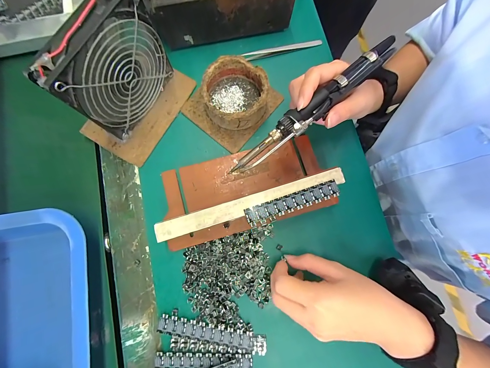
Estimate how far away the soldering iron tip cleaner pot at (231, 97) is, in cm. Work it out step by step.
Edges: (235, 55), (235, 130)
True size across the line of sight ≈ 9.8 cm
Size in pixels = 130 - 55 = 75 px
Focal length ≈ 210 px
Depth = focal length * true size / size in pixels = 210 * 9.8 / 75 = 27.4 cm
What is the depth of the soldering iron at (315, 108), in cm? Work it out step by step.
Edges: (230, 173), (393, 47)
True size across the line of sight ≈ 20.4 cm
Size in pixels = sqrt((393 - 230)^2 + (173 - 47)^2) = 206 px
Depth = focal length * true size / size in pixels = 210 * 20.4 / 206 = 20.8 cm
